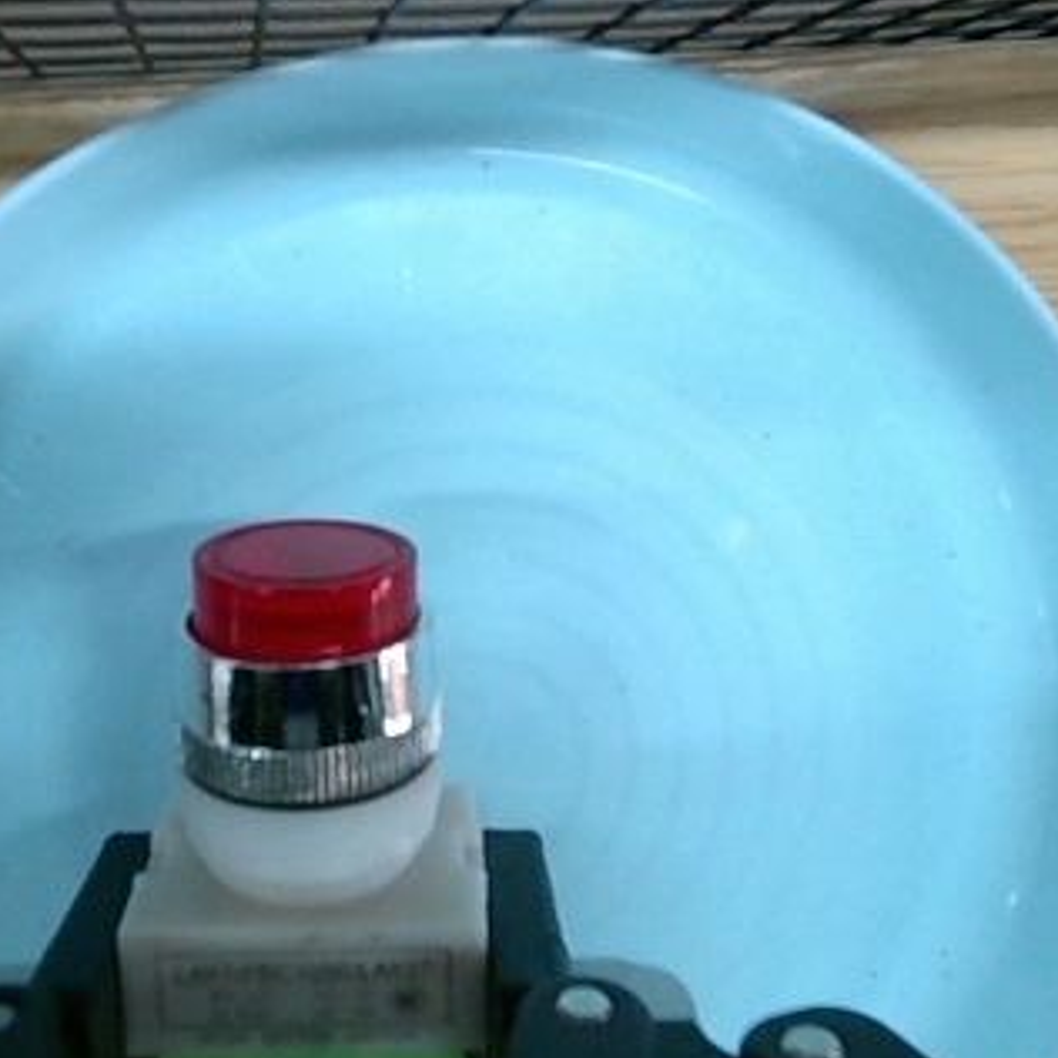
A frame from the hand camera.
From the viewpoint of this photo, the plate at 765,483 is 0.174 m away.
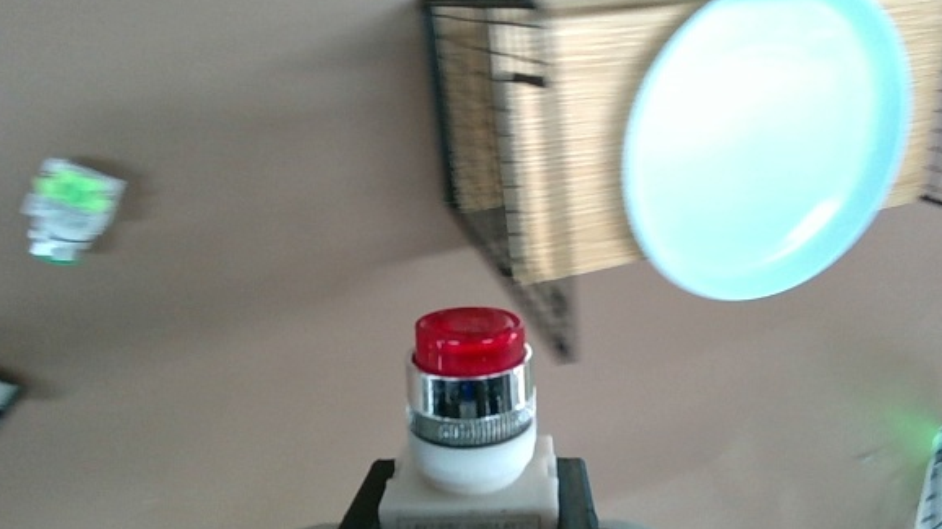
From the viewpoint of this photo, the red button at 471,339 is 0.127 m away.
